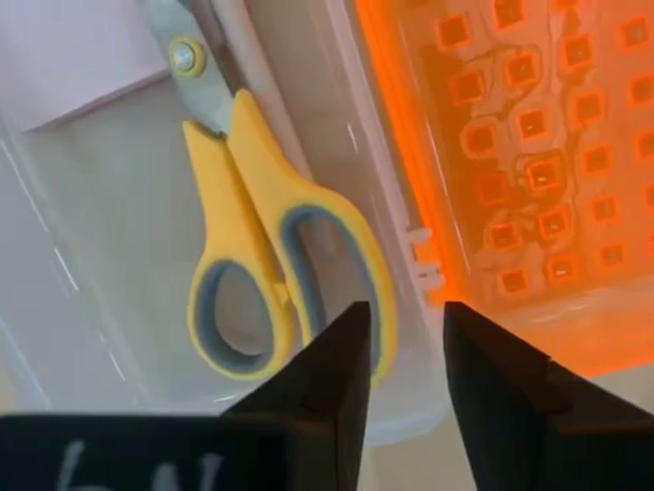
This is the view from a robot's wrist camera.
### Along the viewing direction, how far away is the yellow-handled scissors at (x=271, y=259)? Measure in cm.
14.6 cm.

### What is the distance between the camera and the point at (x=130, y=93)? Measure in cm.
The depth is 15.1 cm.

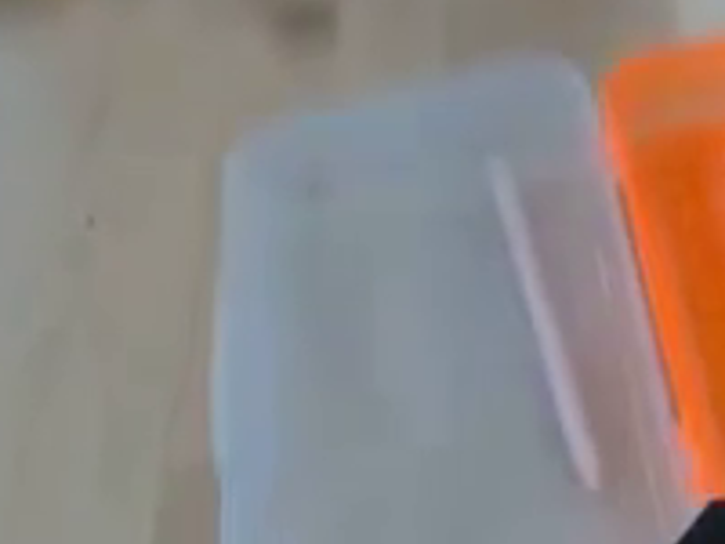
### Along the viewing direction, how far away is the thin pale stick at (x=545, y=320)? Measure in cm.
39.9 cm.

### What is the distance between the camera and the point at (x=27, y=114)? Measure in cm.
The depth is 54.4 cm.

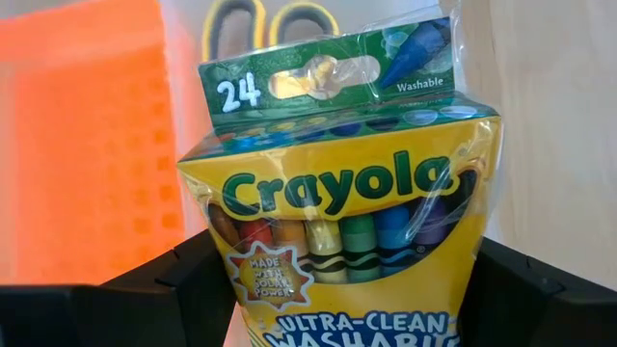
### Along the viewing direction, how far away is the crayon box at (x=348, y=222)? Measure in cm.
7.1 cm.

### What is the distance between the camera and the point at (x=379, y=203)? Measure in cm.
The depth is 6.9 cm.

